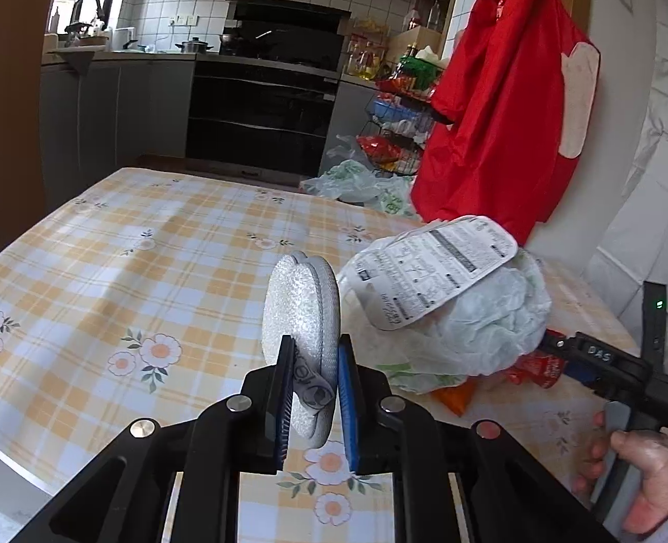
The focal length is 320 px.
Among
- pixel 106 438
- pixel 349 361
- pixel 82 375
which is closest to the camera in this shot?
pixel 349 361

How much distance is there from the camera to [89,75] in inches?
35.69

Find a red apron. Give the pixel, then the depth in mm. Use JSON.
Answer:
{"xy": [496, 89], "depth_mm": 507}

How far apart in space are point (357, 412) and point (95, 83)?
1714mm

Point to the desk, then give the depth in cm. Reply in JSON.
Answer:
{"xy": [58, 275], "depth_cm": 26.8}

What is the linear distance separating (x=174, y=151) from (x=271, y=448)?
7.189 feet

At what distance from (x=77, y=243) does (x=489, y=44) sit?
2.778 ft

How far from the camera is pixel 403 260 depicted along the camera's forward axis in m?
0.33

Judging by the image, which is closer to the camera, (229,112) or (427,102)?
(427,102)

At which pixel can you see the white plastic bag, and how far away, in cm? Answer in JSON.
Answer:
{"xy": [496, 326], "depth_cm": 24.2}

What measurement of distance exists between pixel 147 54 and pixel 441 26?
1752mm

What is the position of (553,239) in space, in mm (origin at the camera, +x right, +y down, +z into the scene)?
(593, -79, 699)

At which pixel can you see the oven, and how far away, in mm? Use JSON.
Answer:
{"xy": [264, 110], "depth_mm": 1745}

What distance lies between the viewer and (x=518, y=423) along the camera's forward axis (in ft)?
0.89

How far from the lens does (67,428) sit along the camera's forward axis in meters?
0.15

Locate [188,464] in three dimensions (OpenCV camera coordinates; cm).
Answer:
(-3.0, 4.1, 5.2)

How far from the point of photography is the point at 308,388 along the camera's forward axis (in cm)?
11.3

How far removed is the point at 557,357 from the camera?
0.813 ft

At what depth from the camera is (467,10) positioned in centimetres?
104.1

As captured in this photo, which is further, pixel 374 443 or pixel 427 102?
pixel 427 102

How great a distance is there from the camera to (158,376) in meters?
0.23

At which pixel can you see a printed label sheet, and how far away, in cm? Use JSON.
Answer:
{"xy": [434, 270], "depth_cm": 30.0}
